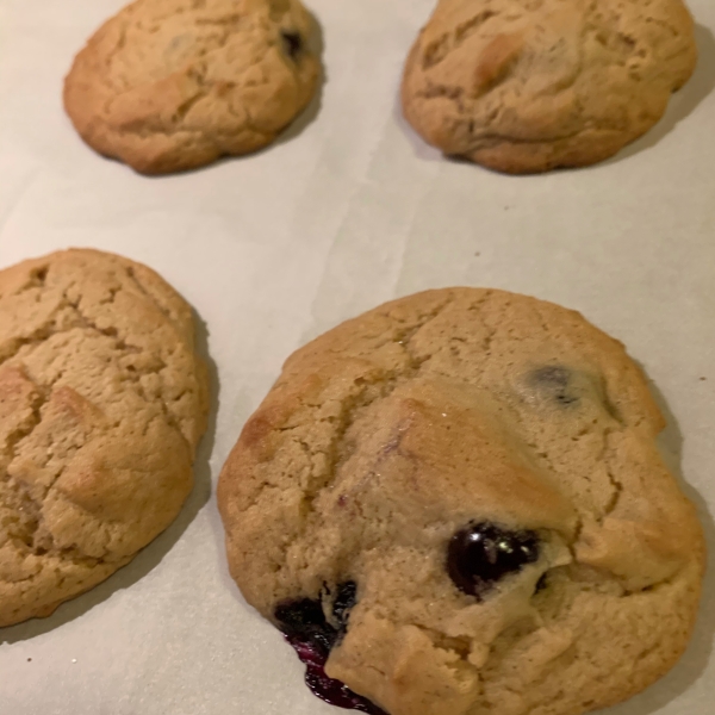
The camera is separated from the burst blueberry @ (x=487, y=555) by 15.7 cm.
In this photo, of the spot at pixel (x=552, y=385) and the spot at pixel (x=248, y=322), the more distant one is the spot at pixel (x=248, y=322).
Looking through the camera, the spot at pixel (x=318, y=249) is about 22.1 cm away.
